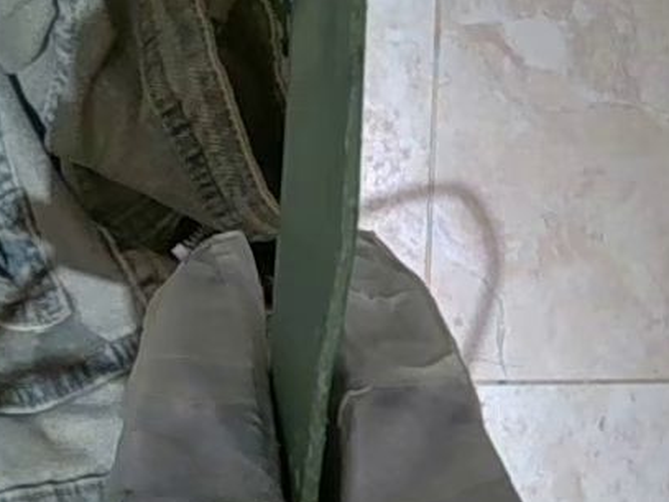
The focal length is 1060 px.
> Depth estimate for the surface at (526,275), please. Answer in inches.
About 33.1 in from the camera.
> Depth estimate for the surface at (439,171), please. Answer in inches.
About 32.1 in from the camera.
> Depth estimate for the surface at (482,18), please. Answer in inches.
About 32.0 in from the camera.
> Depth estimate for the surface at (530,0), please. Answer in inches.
About 32.2 in from the camera.
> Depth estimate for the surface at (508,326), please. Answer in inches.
About 33.1 in from the camera.
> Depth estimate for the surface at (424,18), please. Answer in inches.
About 31.6 in from the camera.
